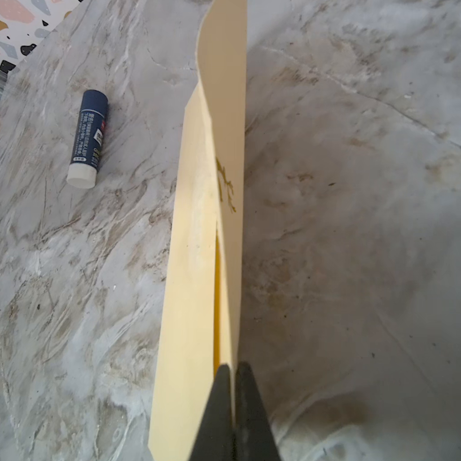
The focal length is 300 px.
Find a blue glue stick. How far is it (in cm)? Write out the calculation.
Location: (88, 143)
Edge pixels: (79, 188), (98, 91)
Size in the image = sqrt((98 - 79)**2 + (188 - 91)**2) = 99 px
Physical size ~ 10.1 cm
Depth = focal length * physical size / size in the image = 300 * 10.1 / 99 = 30.6 cm
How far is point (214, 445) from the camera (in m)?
0.064
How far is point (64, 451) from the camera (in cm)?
22.2
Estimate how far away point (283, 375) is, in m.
0.145
